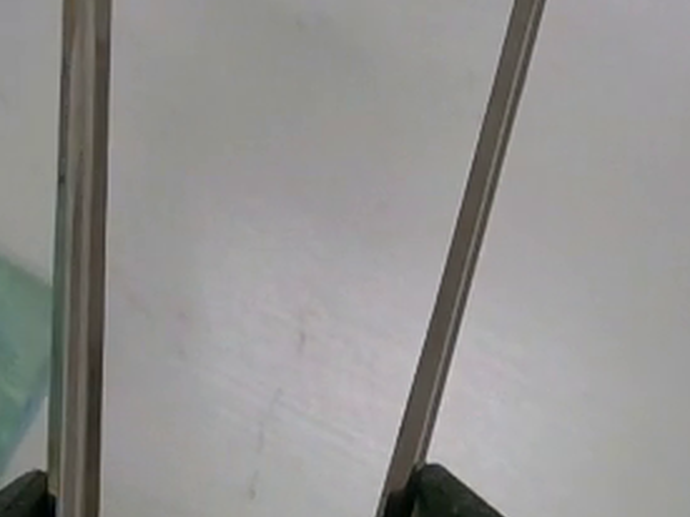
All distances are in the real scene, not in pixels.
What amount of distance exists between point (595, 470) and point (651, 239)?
86 mm

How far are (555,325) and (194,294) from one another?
12.8 cm

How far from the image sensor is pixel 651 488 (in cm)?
35.1

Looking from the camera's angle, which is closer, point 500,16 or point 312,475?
point 312,475

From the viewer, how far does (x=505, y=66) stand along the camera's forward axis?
374 millimetres

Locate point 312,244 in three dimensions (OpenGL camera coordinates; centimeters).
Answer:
(-1.2, 0.4, -35.4)

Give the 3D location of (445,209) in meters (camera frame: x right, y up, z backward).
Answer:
(0.035, 0.017, -0.362)

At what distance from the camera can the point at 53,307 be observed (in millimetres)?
337

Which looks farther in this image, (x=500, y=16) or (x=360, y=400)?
(x=500, y=16)

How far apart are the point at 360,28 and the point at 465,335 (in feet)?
0.384

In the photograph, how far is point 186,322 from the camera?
0.345 meters

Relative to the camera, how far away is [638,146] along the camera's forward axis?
374mm

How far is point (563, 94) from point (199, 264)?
146mm

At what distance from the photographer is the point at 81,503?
32.9 centimetres

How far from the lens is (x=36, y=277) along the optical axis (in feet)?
1.104

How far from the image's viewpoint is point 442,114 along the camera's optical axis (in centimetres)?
36.8

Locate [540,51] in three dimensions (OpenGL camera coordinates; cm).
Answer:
(7.1, 7.4, -37.7)

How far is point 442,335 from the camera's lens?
353 mm

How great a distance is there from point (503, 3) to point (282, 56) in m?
0.084

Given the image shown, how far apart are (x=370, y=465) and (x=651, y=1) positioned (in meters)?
0.200

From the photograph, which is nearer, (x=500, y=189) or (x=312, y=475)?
(x=312, y=475)
